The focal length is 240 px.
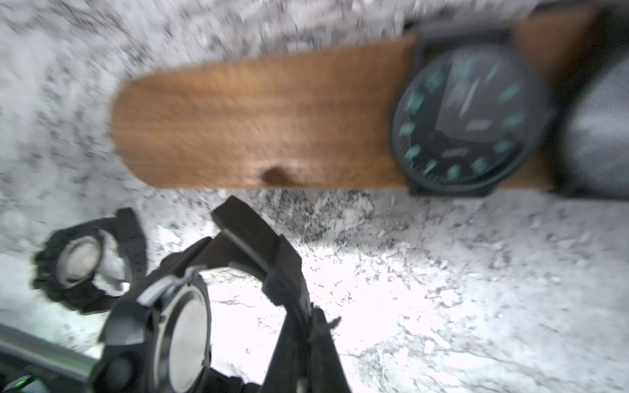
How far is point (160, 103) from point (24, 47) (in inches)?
12.07

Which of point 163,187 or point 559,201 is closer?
point 163,187

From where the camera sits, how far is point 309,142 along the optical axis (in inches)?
3.55

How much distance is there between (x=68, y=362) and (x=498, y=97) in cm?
39.8

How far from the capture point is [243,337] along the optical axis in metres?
0.197

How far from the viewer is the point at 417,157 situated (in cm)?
7.7

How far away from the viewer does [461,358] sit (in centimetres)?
16.2

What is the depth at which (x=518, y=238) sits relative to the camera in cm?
15.1

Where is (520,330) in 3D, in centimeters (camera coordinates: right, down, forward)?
(12.3, 7.5, 15.3)

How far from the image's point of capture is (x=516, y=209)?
150 millimetres

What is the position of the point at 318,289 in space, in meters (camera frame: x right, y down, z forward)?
(0.002, 0.064, 0.181)

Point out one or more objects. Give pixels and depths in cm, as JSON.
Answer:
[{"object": "black watch", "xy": [178, 332], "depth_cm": 8.9}]

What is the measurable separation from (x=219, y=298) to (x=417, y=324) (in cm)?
15.1

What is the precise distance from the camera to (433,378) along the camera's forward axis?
16.6cm

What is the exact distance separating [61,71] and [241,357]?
0.313 meters

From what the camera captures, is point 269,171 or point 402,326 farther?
point 402,326

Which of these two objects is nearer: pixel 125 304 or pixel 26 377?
pixel 125 304

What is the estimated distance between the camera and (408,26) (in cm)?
15.7
